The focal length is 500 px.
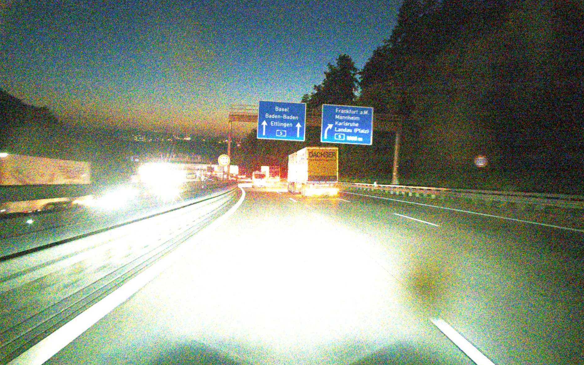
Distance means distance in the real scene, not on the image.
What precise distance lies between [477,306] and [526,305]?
646 millimetres

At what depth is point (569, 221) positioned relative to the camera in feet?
60.2

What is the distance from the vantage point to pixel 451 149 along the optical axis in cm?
4326

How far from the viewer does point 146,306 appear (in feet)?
20.2

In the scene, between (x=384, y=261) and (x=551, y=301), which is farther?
(x=384, y=261)

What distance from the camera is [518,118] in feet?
117

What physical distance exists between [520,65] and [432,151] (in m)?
15.4

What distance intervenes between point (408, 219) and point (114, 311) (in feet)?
49.0

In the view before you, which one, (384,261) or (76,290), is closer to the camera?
(76,290)

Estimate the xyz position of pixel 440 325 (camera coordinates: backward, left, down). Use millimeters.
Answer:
(-5387, -1592, 1460)

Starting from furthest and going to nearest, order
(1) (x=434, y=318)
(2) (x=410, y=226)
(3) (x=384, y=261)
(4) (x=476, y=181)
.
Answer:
(4) (x=476, y=181)
(2) (x=410, y=226)
(3) (x=384, y=261)
(1) (x=434, y=318)

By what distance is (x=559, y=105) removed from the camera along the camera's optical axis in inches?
1311

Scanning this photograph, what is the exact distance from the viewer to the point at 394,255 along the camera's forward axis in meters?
10.1

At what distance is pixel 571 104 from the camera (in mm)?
33687

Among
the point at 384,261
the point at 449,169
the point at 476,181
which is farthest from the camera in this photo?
the point at 449,169

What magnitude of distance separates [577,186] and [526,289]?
2062 centimetres

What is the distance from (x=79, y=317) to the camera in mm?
5555

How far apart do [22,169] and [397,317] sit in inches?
1117

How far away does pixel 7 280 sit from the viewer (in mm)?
5090

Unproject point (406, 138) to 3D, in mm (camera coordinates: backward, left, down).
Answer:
(-68793, -15770, -5783)

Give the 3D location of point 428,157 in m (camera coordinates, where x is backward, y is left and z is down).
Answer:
(-54.55, -14.95, -2.54)

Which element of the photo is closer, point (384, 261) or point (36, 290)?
point (36, 290)

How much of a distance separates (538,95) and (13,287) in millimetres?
36455
